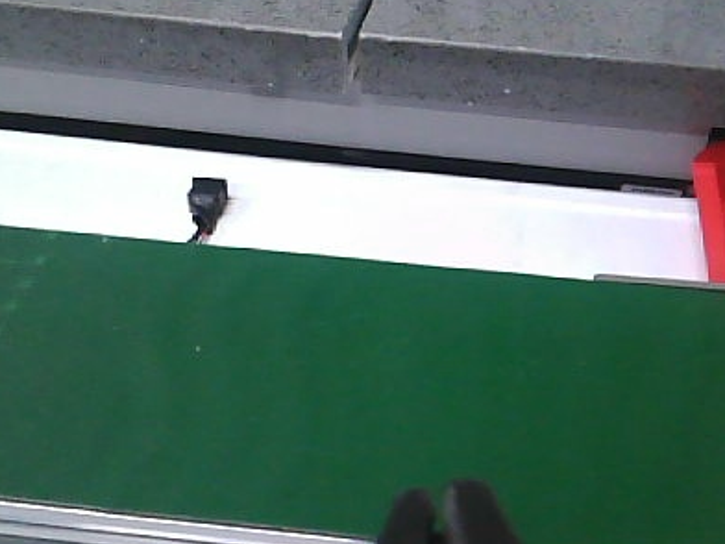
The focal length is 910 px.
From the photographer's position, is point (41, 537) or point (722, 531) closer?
point (722, 531)

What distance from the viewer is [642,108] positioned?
53.3 cm

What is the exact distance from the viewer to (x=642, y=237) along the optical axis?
1.796 feet

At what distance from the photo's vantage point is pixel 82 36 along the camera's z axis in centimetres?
57.9

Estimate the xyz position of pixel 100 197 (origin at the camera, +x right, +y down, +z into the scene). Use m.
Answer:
(-0.163, -0.046, 0.589)

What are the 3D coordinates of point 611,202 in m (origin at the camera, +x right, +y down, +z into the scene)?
(0.159, -0.044, 0.574)

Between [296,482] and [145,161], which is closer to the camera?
[296,482]

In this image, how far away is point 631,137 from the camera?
0.562 m

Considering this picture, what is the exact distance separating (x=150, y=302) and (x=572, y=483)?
19.9cm

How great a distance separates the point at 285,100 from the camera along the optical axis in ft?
1.956

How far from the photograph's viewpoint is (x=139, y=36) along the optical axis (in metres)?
0.570

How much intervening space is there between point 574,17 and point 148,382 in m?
0.345

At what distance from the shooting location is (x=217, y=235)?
1.825 ft

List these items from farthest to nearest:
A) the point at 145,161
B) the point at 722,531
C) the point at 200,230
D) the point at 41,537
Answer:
the point at 145,161, the point at 200,230, the point at 41,537, the point at 722,531

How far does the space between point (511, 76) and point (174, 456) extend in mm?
308

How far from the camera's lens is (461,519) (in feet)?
0.327

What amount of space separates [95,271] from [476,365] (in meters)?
0.180

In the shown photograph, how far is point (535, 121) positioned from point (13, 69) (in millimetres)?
339

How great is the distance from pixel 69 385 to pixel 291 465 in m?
0.100

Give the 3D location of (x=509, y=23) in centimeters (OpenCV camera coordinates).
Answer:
(8.9, -15.0, 55.1)

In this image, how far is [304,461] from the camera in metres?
0.341

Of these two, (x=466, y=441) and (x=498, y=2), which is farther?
(x=498, y=2)

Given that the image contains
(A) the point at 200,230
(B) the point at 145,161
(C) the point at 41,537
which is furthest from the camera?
(B) the point at 145,161
